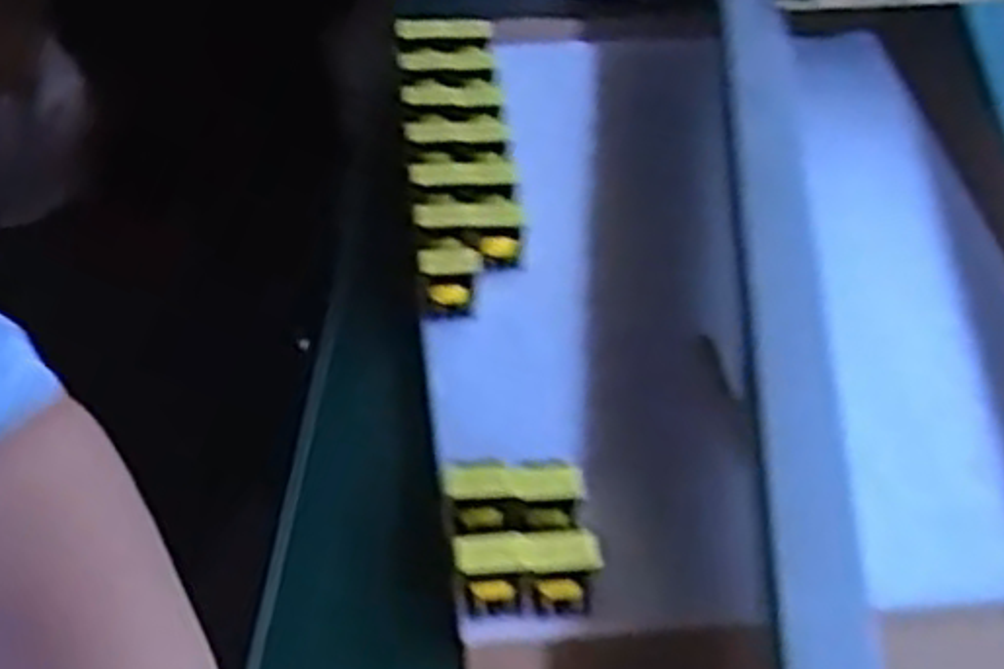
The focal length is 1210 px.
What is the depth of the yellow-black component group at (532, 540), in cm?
36.2
